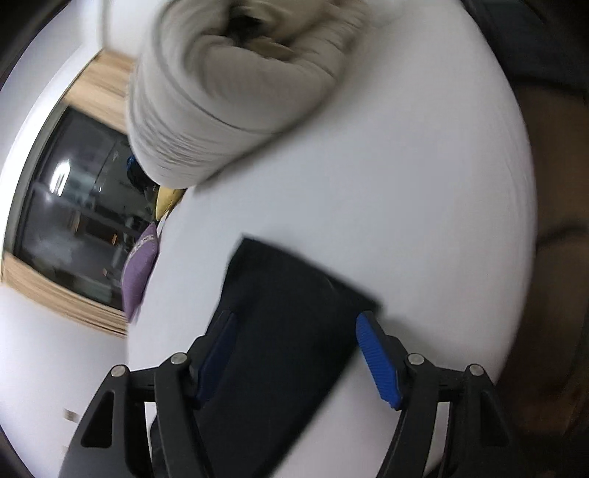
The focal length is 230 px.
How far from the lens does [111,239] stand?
9.545ft

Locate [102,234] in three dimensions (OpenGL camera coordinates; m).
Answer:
(-3.178, 0.331, -2.779)

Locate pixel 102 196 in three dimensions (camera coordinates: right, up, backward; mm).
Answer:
(-3041, 927, -2565)

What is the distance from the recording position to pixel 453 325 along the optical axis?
0.388ft

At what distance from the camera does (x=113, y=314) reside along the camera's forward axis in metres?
2.05

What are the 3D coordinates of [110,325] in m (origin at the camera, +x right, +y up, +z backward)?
(-2.281, -0.891, -2.031)

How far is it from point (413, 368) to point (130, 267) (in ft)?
4.50

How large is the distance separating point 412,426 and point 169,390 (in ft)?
0.27

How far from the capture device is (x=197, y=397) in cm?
6.1

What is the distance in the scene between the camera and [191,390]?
0.06 m

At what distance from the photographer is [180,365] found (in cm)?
7.3

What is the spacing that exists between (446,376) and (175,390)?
0.344 feet

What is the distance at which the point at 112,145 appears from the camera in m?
2.37

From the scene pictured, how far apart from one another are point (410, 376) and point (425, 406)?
1.8cm

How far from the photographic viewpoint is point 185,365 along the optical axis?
2.92 inches

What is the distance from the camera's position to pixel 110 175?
2557 millimetres
